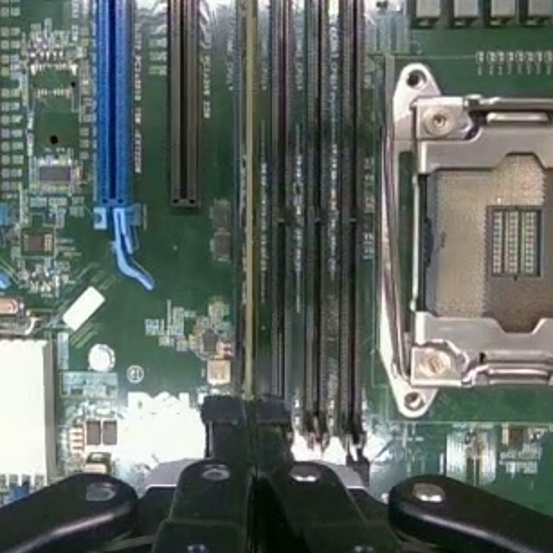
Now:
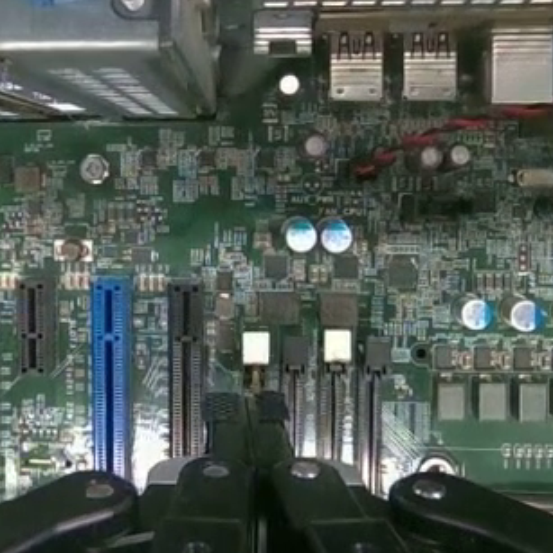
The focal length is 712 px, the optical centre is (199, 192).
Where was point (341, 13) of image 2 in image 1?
out of view
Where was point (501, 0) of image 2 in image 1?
out of view
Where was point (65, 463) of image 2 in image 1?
[71, 83]
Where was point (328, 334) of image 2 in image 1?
out of view
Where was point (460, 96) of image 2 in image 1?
out of view
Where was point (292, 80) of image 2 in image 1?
out of view
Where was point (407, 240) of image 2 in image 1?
out of view
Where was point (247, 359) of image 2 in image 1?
out of view
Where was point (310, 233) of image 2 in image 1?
out of view
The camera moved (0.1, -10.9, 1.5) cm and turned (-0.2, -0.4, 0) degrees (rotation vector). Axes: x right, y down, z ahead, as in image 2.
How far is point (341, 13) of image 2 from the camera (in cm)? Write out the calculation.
Match in image 1: out of view, so can't triangulate
Depth by eye ≈ 15.3 cm
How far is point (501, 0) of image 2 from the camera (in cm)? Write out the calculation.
Match in image 1: out of view, so can't triangulate
Depth by eye ≈ 14.7 cm
